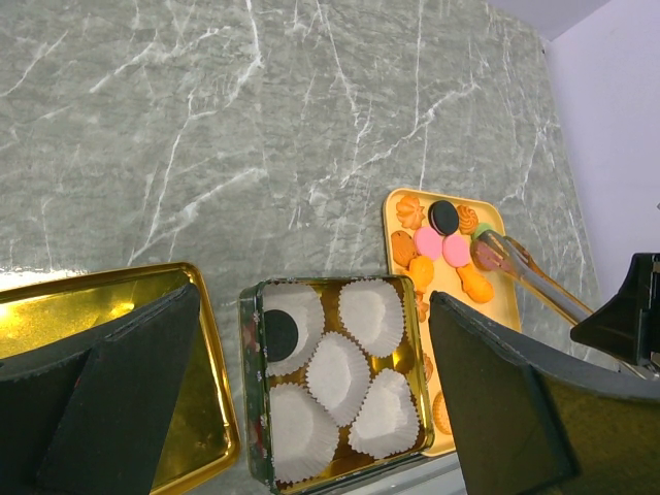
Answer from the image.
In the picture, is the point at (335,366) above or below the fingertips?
Below
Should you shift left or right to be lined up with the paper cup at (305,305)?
left
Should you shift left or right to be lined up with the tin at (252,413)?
left
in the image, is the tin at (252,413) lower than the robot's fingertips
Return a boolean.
True
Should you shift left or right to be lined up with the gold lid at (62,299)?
left
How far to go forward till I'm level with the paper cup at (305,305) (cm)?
12.4
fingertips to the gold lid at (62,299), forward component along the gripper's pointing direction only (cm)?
7.9
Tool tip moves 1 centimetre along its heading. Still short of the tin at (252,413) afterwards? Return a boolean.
True
